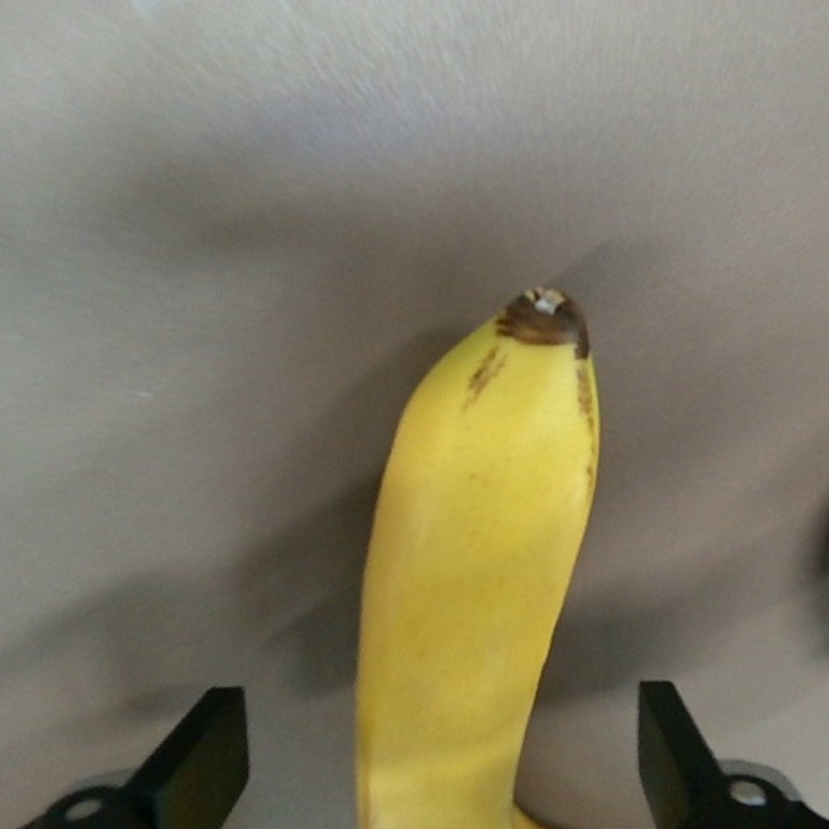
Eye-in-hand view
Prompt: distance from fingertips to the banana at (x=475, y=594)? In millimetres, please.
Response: About 59 millimetres

